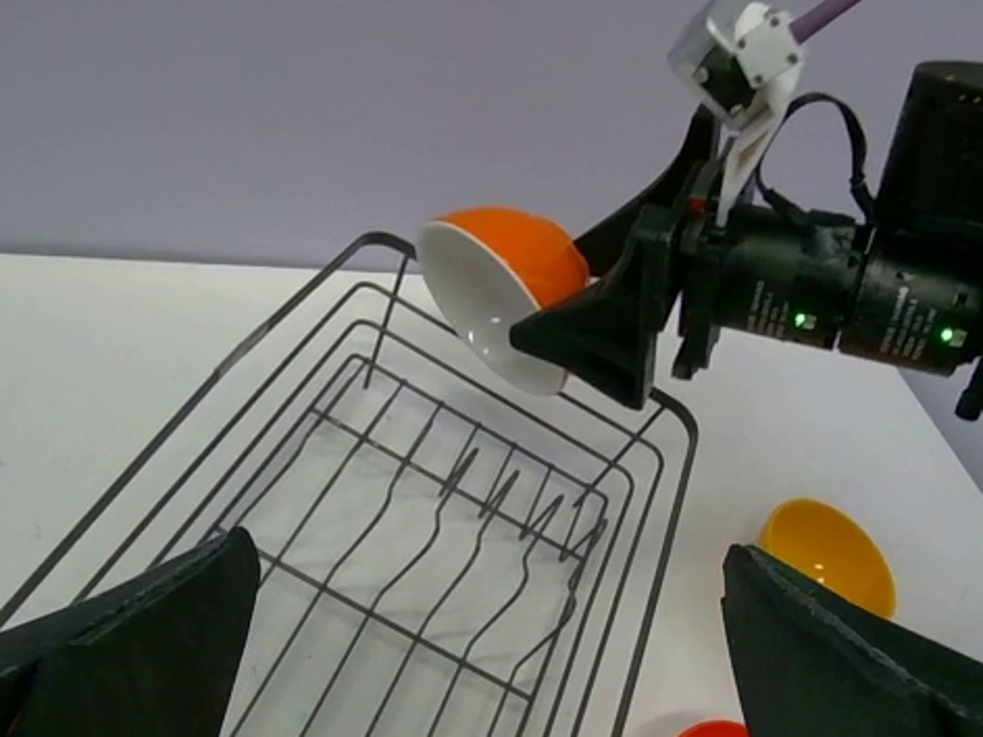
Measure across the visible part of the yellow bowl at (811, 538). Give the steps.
Real size ≈ 10.5 cm
Edge pixels: (772, 513), (894, 585)
Apparent size = √((894 − 772)² + (585 − 513)²) = 142 px
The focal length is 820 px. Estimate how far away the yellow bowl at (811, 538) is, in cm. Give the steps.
Depth = focal length × real size / apparent size = 820 × 10.5 / 142 = 60.6 cm
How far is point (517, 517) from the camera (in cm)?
57.1
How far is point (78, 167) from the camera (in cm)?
50.2
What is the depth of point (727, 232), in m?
0.343
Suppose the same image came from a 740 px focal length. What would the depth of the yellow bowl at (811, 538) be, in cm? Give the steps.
Depth = focal length × real size / apparent size = 740 × 10.5 / 142 = 54.7 cm
